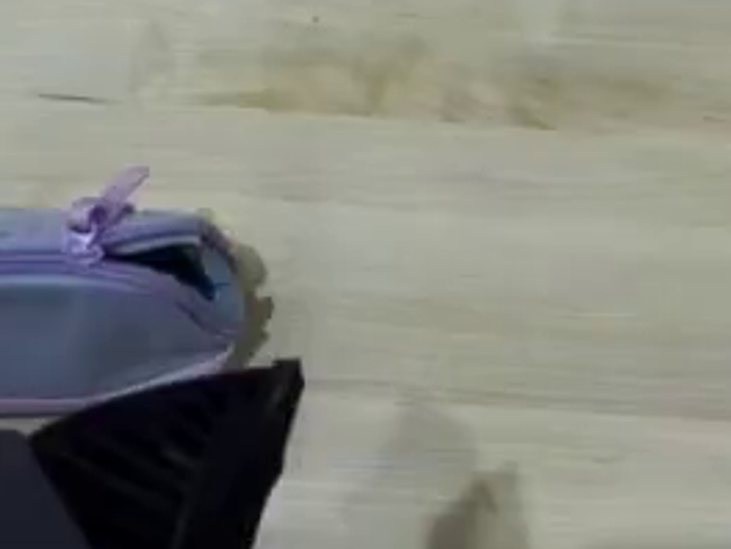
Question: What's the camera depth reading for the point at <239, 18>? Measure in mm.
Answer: 526 mm.

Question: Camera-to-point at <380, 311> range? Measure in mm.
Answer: 473 mm.

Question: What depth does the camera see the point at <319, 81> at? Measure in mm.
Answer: 510 mm.

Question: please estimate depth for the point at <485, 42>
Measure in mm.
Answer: 505 mm.

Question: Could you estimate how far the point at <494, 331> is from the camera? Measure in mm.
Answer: 463 mm.

